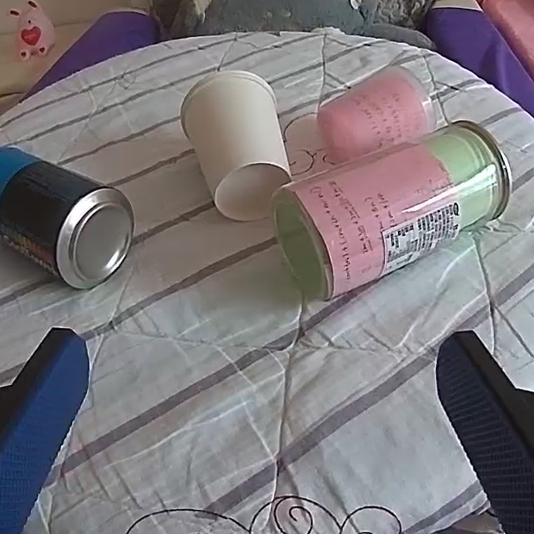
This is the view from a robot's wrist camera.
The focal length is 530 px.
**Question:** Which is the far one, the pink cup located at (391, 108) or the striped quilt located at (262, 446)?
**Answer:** the pink cup

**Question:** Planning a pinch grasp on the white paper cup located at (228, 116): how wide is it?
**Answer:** 0.060 m

